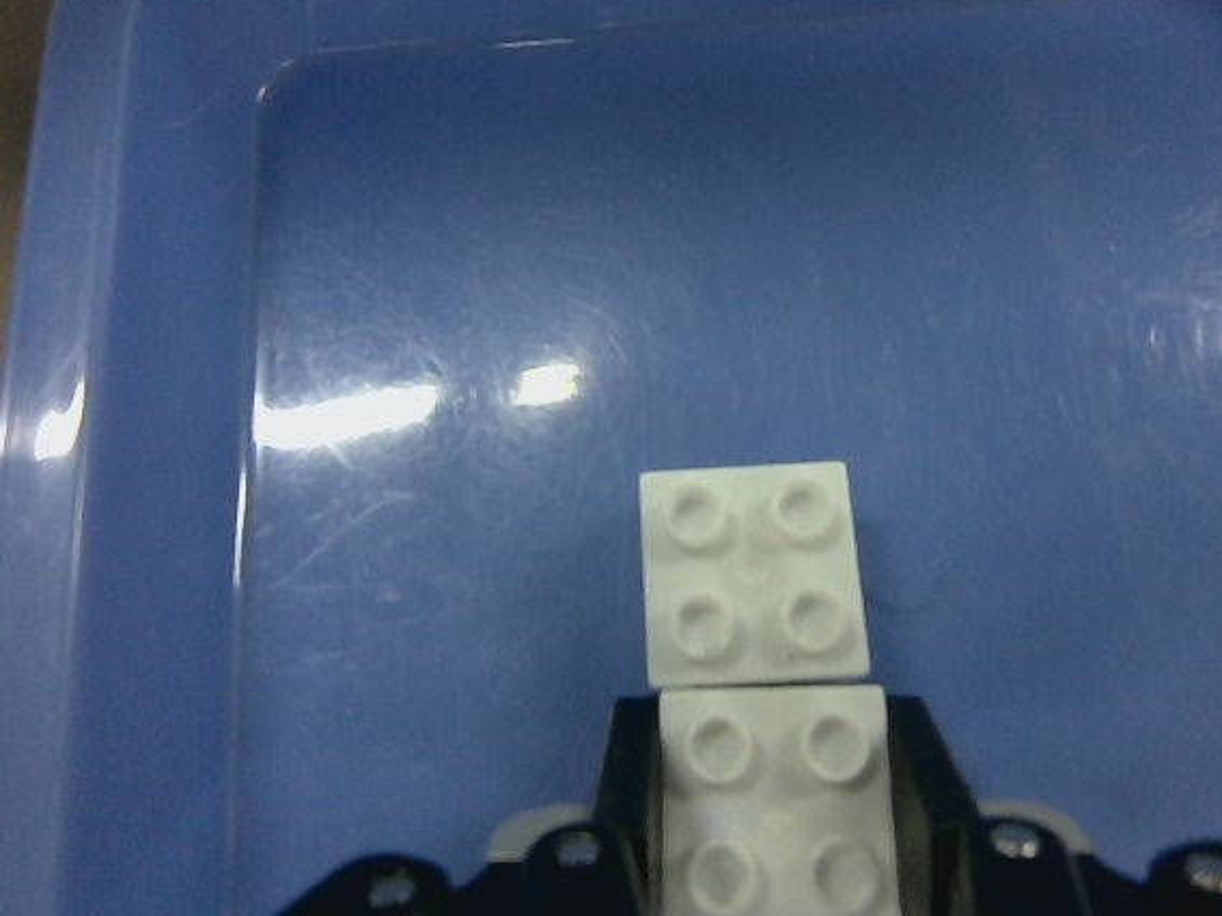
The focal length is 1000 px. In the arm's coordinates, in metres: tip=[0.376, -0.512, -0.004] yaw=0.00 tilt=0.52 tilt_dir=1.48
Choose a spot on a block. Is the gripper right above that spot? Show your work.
Block: at (748, 550)
Where the gripper would land: (767, 759)
Error right in the picture ≈ -0.004 m
Error up in the picture ≈ 0.028 m
Picture right, in the arm's axes = (cos(yaw), sin(yaw)) = (cos(0.00), sin(0.00)) = (1.000, 0.000)
Picture up, in the arm's axes = (-sin(yaw), cos(yaw)) = (0.000, 1.000)
Move = error right × picture right + error up × picture up = -0.004 × (1.000, 0.000) + 0.028 × (0.000, 1.000) = (-0.004, 0.028) m
Goal = tip + move = (0.376, -0.512) + (-0.004, 0.028) = (0.372, -0.484) m
Length of the move = √((-0.004)² + 0.028²) = 0.028 m
Lined up (within 0.02 m)? 0.028 ≥ 0.02, so no
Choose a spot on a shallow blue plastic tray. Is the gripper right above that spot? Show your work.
Shallow blue plastic tray: at (457, 205)
Where the gripper would land: (767, 759)
Error right in the picture ≈ -0.055 m
Error up in the picture ≈ 0.101 m
Picture right, in the arm's axes = (cos(yaw), sin(yaw)) = (cos(0.00), sin(0.00)) = (1.000, 0.000)
Picture up, in the arm's axes = (-sin(yaw), cos(yaw)) = (0.000, 1.000)
Move = error right × picture right + error up × picture up = -0.055 × (1.000, 0.000) + 0.101 × (0.000, 1.000) = (-0.055, 0.101) m
Goal = tip + move = (0.376, -0.512) + (-0.055, 0.101) = (0.321, -0.411) m
Length of the move = √((-0.055)² + 0.101²) = 0.115 m
Lined up (within 0.02 m)? 0.115 ≥ 0.02, so no
